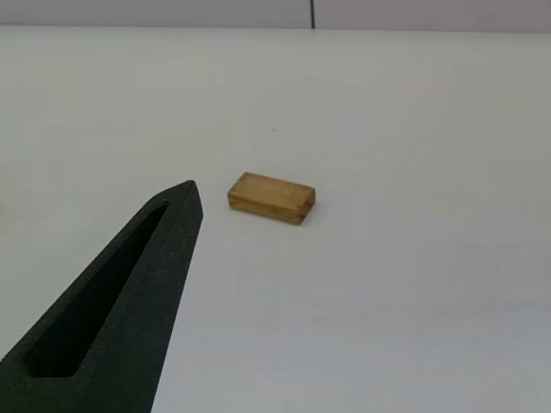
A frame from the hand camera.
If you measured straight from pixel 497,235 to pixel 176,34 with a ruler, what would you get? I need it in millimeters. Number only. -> 465
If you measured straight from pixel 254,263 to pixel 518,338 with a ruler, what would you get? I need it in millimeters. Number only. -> 169
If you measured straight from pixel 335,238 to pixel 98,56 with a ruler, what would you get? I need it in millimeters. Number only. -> 395
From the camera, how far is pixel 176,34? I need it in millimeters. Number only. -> 693
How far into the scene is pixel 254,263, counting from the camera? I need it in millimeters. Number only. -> 378
